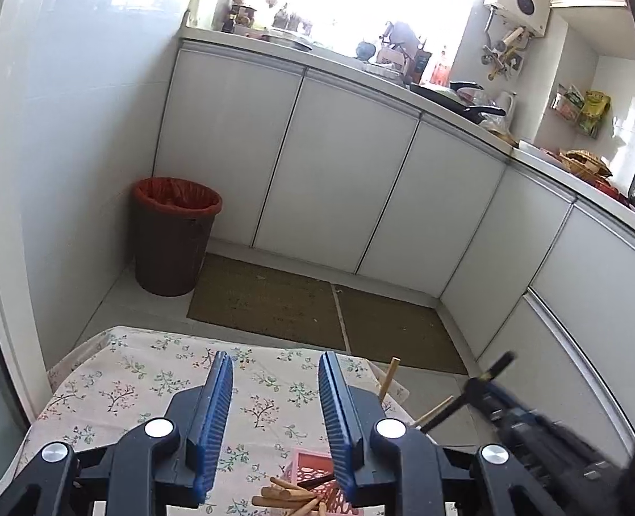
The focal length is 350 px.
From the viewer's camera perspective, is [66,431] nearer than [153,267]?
Yes

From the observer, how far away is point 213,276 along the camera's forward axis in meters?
1.160

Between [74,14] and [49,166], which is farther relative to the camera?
[49,166]

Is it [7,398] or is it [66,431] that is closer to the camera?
[7,398]

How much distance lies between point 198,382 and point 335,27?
5.327 feet

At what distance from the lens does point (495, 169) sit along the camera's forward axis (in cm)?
117.2

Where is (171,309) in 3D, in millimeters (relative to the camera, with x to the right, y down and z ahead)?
(-424, 150, 949)

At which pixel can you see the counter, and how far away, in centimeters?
(143, 393), 41.1 centimeters

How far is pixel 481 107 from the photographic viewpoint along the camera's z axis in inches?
42.40

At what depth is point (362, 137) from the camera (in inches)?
42.84

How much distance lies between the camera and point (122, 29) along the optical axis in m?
0.510

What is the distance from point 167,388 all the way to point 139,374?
4.8cm

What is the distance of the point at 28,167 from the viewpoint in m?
0.376

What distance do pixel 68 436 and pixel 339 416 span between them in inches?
16.49

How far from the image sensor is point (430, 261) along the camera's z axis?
134.9 cm

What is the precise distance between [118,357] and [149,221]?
0.518m

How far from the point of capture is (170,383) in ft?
1.455

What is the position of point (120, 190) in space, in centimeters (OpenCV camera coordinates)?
(-52.1, -18.9, 81.8)
